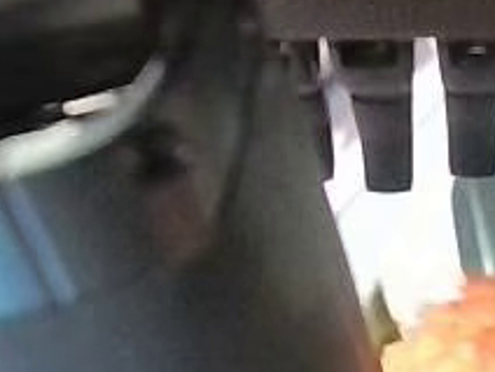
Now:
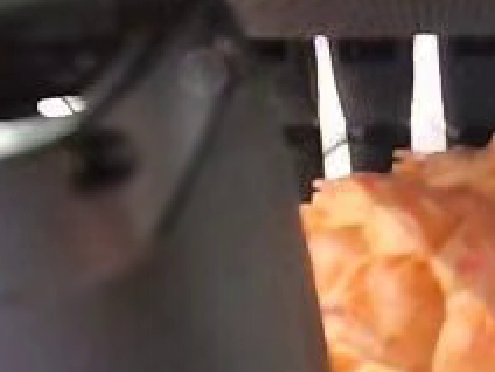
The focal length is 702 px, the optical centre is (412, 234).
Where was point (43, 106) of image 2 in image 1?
moved
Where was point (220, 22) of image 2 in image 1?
on the gripper
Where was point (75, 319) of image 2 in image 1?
on the gripper
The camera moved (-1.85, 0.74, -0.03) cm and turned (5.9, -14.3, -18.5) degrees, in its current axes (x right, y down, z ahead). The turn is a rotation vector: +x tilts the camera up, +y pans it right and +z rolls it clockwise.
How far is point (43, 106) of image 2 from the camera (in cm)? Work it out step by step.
Match in image 1: it moved, so can't triangulate
Estimated depth ~ 5.0 cm
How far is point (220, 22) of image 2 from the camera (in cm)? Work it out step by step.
Match in image 1: it moves with the camera, so can't triangulate
Estimated depth ~ 5.3 cm
